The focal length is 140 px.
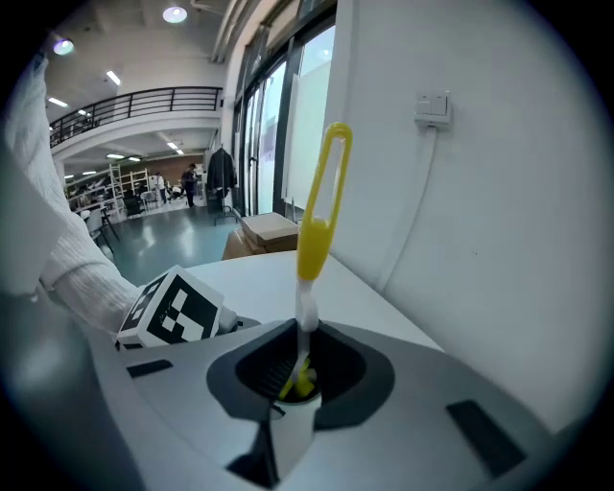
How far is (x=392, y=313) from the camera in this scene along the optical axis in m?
0.32

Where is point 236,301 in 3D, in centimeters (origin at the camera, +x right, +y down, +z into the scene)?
(-16.0, 12.1, 29.9)

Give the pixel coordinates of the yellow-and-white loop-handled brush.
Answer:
(316,230)

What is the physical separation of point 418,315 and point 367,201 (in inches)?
13.89

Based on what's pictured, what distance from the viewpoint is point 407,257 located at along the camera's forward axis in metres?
0.34

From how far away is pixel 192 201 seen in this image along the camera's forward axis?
3.47 m

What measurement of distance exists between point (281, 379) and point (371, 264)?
1.359 ft

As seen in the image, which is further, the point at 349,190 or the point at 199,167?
the point at 199,167

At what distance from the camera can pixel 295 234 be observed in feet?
1.95

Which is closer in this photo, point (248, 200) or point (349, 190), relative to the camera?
point (349, 190)

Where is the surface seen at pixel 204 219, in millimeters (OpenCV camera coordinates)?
(-2345, -666, 2888)

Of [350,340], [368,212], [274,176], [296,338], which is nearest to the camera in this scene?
[350,340]

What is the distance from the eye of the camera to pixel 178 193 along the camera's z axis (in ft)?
10.64

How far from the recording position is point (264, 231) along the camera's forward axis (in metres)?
0.55

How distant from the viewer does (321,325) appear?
9.3 centimetres

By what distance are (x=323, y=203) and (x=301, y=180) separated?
2.391ft

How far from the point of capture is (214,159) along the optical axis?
2142 millimetres

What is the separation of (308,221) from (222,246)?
7.598 feet
